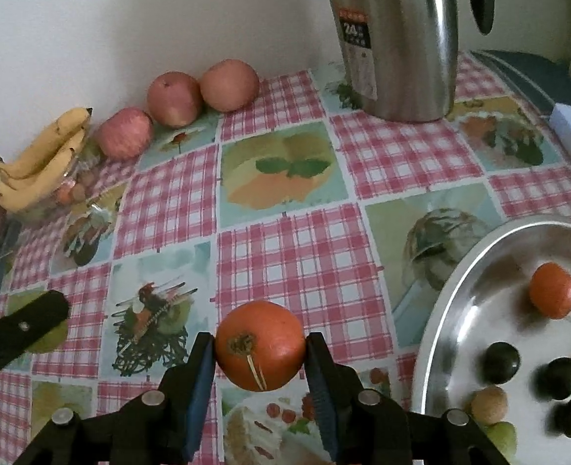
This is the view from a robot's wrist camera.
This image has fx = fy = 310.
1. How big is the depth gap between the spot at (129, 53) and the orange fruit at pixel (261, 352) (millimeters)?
233 millimetres
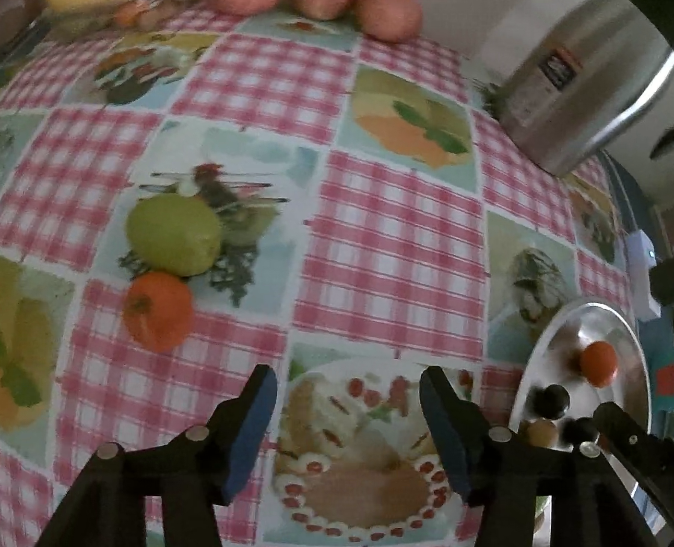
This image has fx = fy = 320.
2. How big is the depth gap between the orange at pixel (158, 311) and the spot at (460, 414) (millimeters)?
41 millimetres
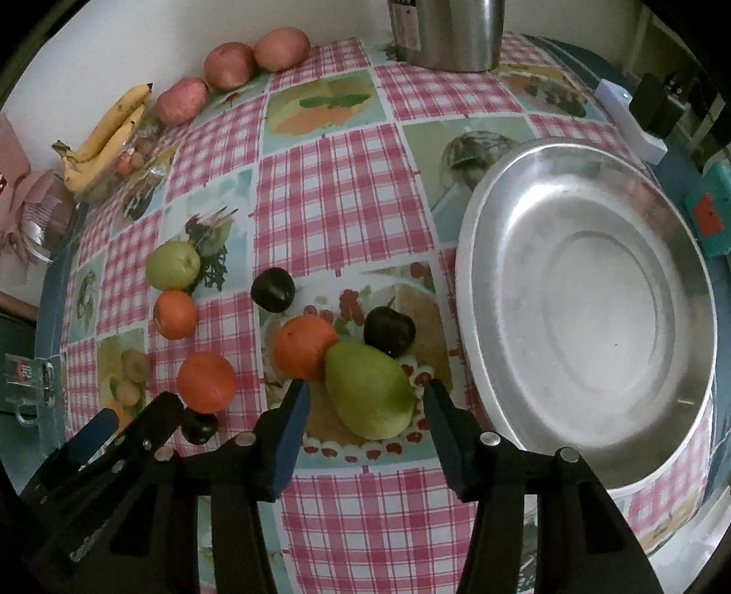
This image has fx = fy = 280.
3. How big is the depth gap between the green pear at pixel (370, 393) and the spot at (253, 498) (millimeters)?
64 millimetres
